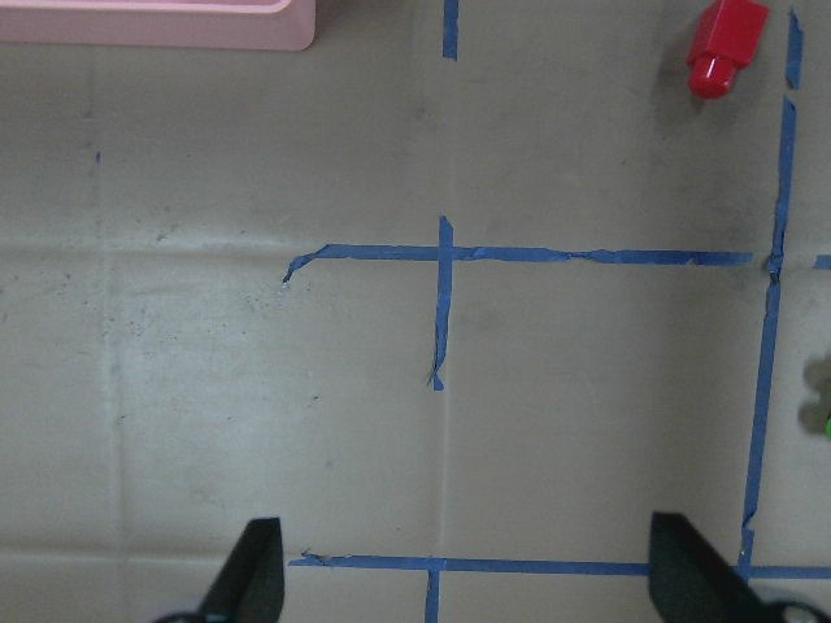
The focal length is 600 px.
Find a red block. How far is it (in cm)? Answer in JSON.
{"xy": [731, 26], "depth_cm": 38.3}
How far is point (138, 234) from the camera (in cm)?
44.0
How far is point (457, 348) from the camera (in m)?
0.45
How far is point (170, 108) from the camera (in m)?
0.43
